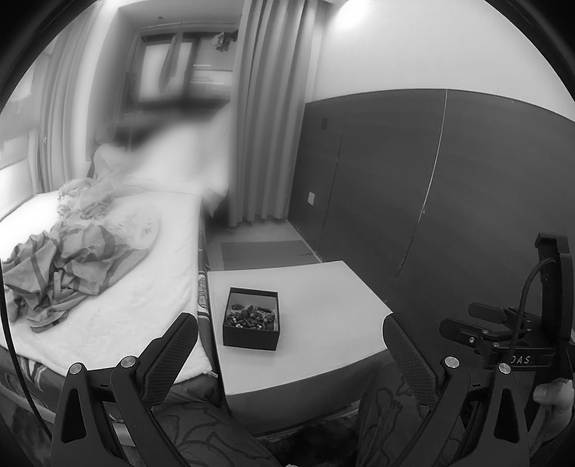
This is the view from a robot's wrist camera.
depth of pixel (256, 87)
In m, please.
1.427 m
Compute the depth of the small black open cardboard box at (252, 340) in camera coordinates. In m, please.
0.381 m
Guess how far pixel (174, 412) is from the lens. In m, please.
0.240 m
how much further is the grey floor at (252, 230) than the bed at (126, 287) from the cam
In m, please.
1.483 m
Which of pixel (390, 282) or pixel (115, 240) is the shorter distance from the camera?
pixel (115, 240)
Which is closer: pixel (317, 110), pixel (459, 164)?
pixel (459, 164)
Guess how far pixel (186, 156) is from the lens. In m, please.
1.505 m
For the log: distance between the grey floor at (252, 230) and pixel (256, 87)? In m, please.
1.253 m
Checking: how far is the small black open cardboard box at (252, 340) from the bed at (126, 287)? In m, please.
0.364 m
